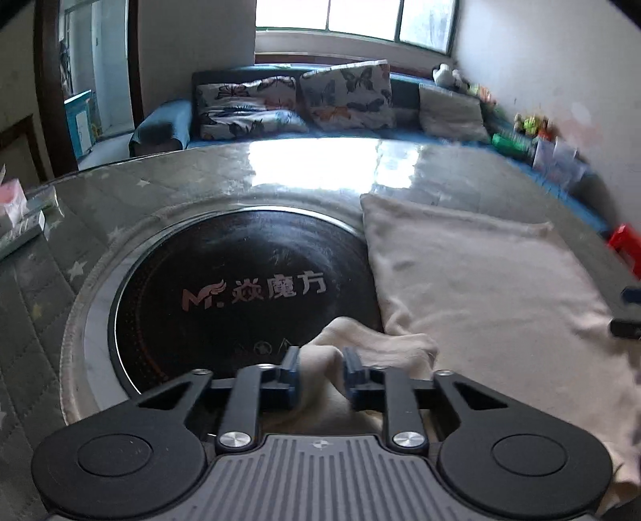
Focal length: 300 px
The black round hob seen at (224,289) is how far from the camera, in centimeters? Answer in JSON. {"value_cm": 22}
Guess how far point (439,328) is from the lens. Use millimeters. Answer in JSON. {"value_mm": 203}
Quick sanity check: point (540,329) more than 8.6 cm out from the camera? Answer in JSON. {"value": true}
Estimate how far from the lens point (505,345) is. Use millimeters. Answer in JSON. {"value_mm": 194}
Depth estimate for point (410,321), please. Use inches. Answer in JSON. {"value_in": 8}
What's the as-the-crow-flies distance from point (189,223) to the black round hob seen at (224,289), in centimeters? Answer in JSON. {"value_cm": 10}
